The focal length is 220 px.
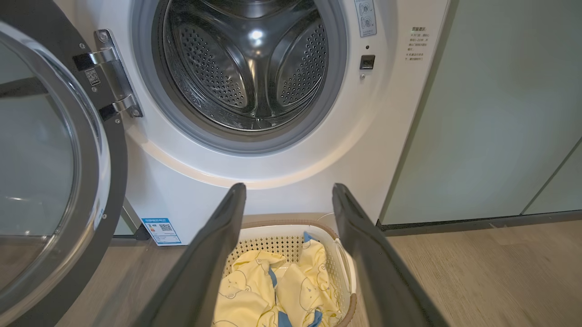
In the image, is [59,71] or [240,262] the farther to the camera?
[240,262]

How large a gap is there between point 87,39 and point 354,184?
0.536 meters

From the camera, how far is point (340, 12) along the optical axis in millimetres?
316

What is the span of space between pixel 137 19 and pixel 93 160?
8.23 inches

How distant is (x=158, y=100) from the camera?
378 mm

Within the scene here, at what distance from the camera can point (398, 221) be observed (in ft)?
1.926

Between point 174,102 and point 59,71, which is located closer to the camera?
point 59,71

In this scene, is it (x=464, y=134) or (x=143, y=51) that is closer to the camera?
(x=143, y=51)

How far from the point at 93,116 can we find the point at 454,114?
54.4 cm

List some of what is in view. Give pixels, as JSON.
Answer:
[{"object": "steel drum", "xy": [249, 67]}]

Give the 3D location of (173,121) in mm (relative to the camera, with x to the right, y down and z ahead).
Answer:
(-215, -70, 407)

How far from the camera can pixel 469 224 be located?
0.664 meters

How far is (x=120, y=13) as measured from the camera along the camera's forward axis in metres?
0.300

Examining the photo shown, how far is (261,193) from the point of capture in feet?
1.655

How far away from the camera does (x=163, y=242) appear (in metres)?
0.613

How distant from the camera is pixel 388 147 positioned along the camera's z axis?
1.444 ft

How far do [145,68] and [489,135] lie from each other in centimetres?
64.6

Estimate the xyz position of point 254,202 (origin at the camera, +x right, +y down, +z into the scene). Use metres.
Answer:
(-0.084, 0.101, 0.520)
